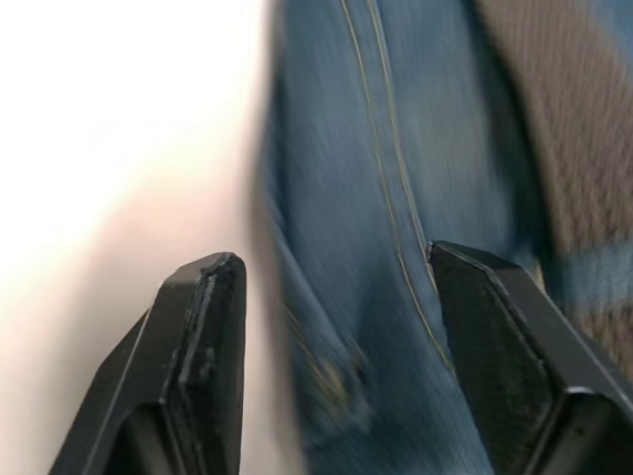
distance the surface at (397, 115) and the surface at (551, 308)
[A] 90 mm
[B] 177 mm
A
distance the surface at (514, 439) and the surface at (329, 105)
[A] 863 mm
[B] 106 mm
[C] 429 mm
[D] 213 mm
B
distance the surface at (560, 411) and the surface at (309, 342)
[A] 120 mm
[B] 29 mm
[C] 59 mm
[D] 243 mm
C
